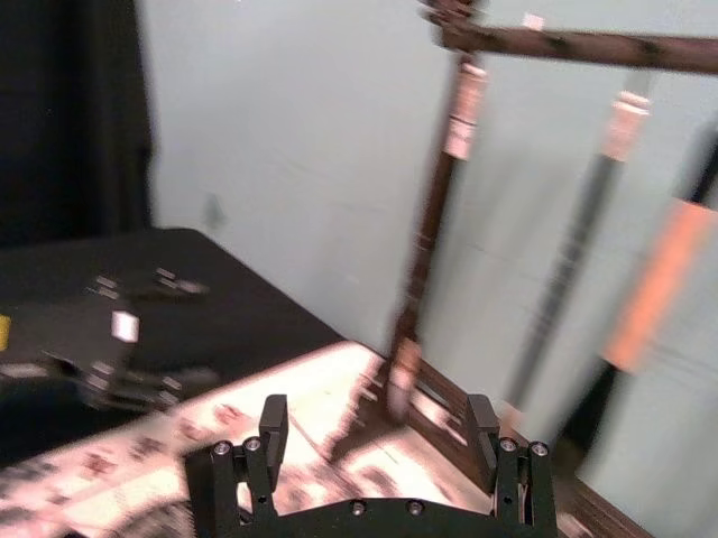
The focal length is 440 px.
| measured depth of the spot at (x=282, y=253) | 731 mm |
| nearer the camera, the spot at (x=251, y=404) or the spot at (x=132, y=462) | the spot at (x=132, y=462) |
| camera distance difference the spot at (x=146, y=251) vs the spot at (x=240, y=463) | 576 mm |
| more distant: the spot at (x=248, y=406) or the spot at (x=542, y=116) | the spot at (x=248, y=406) |
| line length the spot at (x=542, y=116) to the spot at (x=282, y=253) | 472 mm |
